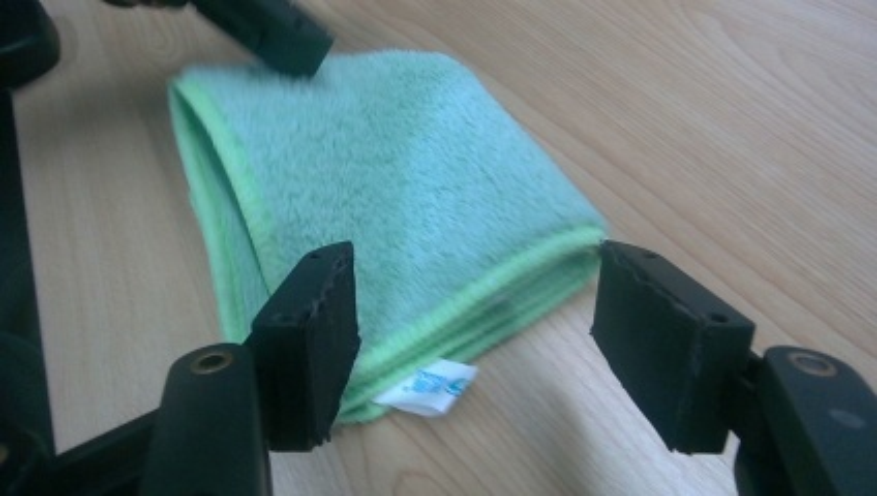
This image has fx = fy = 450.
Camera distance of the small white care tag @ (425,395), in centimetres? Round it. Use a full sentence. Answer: The small white care tag @ (425,395) lies at roughly 12cm from the camera.
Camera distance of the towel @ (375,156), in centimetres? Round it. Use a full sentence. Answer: The towel @ (375,156) lies at roughly 16cm from the camera.
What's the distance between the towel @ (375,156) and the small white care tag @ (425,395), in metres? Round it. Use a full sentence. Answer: Between the towel @ (375,156) and the small white care tag @ (425,395), the distance is 0.09m.
